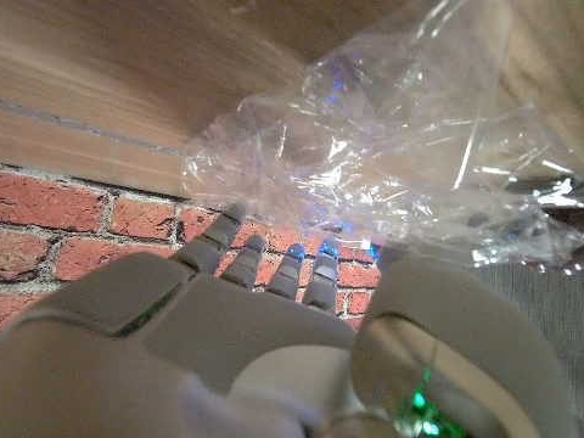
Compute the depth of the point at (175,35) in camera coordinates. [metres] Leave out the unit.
0.093

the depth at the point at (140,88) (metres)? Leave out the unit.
0.130

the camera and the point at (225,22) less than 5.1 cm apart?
No.

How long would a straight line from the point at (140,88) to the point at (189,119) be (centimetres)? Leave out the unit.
3.0

